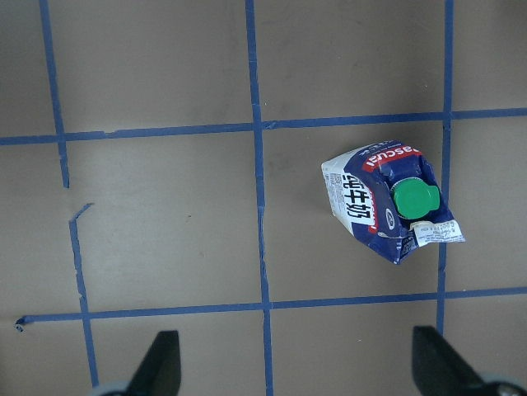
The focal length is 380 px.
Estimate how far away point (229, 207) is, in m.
0.490
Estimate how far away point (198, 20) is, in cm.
45.1
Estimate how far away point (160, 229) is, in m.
0.494
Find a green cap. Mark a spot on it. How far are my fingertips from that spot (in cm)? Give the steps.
Where the fingertips would meet: pixel (294, 338), depth: about 16.0 cm
Green cap: pixel (416, 198), depth: about 29.7 cm
Forward = object depth - fingertip depth = 29.7 - 16.0 = 13.7 cm
Right of the fingertips: about 10.5 cm
Down from the fingertips: about -5.8 cm
Total distance = sqrt(forward^2 + right^2 + down^2) = sqrt(13.7^2 + 10.5^2 + (-5.8)^2) = 18.2 cm
